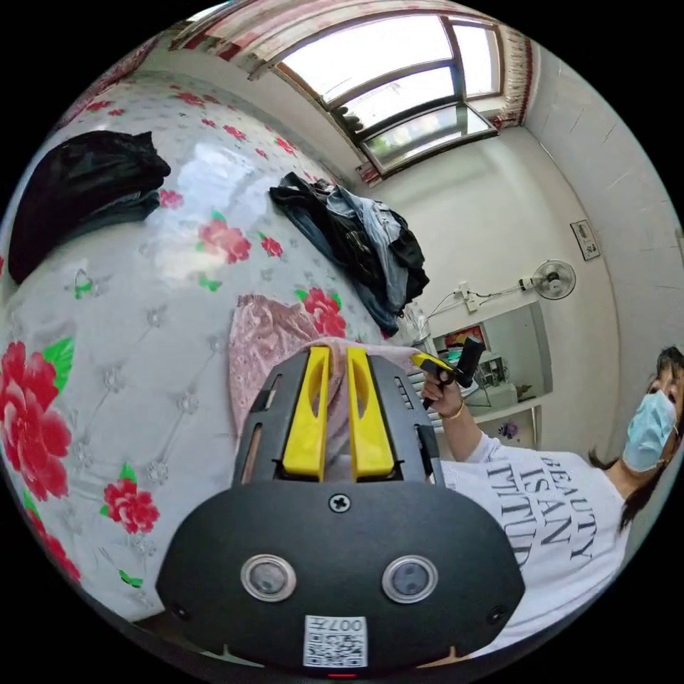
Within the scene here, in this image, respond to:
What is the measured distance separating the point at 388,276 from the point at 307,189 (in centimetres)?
56.8

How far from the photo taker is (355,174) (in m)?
1.754

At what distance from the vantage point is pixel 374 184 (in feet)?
5.887

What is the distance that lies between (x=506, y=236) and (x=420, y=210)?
0.971 metres

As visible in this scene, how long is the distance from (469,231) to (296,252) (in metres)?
2.003

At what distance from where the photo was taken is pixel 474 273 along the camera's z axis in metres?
1.741

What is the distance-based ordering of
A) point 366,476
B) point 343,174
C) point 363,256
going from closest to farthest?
point 366,476
point 363,256
point 343,174

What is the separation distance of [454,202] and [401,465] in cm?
250.3

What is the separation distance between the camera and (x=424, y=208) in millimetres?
1780

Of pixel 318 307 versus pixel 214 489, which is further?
pixel 318 307

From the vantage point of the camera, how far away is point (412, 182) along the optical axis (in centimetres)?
173.0

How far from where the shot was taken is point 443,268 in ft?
6.175

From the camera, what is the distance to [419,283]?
3.765 ft

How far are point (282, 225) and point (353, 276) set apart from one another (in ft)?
1.315

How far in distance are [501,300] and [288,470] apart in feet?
7.757

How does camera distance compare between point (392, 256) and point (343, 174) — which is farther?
point (343, 174)

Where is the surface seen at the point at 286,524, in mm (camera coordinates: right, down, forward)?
(-15, 47, 40)

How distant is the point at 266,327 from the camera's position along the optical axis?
0.416 meters

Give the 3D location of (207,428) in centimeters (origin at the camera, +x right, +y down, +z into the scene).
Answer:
(-20.8, 12.3, 25.3)

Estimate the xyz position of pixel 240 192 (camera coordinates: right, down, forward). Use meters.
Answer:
(-0.325, -0.490, 0.472)

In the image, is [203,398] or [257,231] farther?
[257,231]

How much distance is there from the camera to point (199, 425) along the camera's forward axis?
0.801 ft

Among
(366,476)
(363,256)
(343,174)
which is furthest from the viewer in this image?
(343,174)
